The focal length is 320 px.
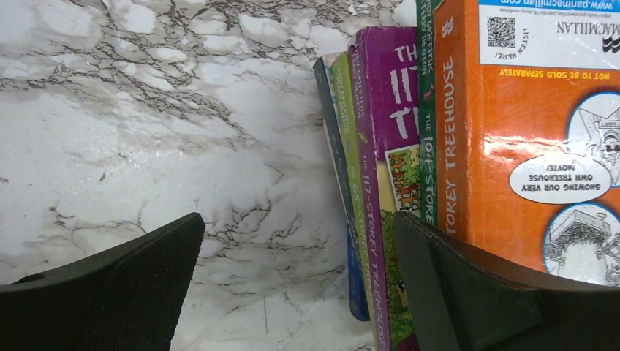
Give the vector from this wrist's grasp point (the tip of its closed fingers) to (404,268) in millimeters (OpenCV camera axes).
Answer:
(46, 19, -17)

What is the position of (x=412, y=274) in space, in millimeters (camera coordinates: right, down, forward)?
(39, 37, 122)

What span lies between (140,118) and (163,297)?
166 mm

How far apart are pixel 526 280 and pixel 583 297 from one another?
2.3 centimetres

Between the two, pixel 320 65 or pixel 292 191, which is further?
pixel 292 191

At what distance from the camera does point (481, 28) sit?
0.401 ft

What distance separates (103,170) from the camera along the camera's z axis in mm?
220

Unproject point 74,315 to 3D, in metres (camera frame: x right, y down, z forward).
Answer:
(-0.050, 0.029, 0.066)

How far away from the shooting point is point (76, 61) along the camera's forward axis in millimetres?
217

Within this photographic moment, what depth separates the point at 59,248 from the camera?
0.212 m

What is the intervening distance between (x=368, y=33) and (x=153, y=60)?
16.1 cm

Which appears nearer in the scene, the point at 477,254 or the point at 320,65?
the point at 477,254

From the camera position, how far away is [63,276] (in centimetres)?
7.4

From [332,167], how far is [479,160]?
156 millimetres

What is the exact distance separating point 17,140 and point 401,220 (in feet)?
0.808

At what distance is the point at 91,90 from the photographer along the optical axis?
0.720 feet

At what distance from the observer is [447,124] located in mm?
136

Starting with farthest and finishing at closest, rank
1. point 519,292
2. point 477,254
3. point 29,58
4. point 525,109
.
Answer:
point 29,58
point 525,109
point 477,254
point 519,292

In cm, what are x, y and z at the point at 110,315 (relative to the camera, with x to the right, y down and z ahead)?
(-5.0, 3.4, 7.8)

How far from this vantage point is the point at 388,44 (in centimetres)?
16.6

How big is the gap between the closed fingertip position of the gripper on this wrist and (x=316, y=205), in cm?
11.7

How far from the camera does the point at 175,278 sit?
4.59 inches

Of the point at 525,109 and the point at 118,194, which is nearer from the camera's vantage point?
the point at 525,109

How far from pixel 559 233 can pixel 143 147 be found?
0.248 meters

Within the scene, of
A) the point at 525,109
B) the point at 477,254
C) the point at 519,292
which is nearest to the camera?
the point at 519,292

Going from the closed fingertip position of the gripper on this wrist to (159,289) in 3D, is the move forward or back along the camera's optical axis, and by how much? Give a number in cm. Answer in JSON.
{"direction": "back", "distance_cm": 4.6}

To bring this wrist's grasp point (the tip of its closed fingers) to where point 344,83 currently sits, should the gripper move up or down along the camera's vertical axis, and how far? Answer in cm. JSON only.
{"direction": "up", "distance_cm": 7.6}
